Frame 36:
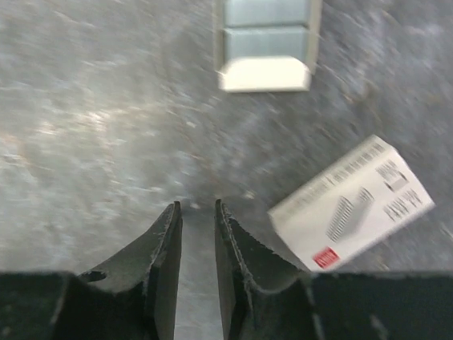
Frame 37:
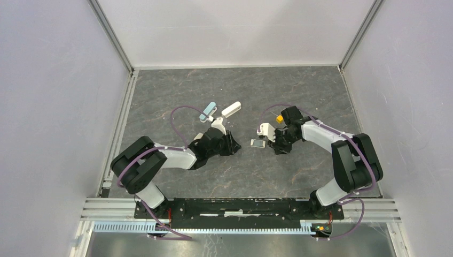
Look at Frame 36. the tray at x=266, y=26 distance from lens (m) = 0.12
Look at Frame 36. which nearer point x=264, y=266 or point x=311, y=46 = point x=264, y=266
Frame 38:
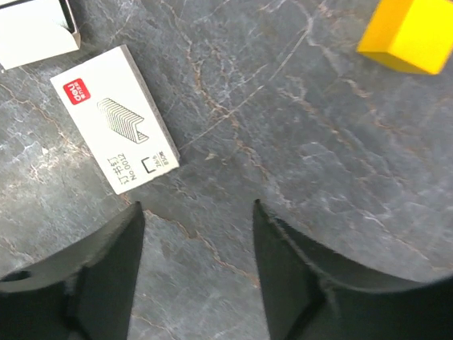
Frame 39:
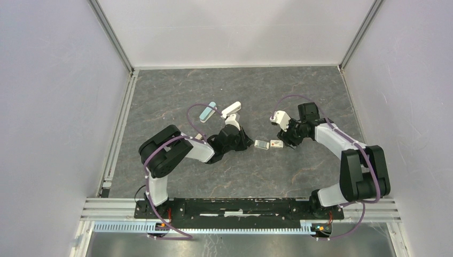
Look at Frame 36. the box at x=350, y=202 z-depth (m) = 0.14
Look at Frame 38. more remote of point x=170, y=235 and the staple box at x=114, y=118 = point x=170, y=235
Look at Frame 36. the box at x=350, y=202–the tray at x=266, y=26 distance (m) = 0.07
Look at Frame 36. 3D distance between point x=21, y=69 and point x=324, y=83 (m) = 0.12
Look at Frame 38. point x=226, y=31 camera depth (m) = 0.15
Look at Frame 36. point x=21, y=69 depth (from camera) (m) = 0.13
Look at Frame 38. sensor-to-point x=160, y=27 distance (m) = 0.14
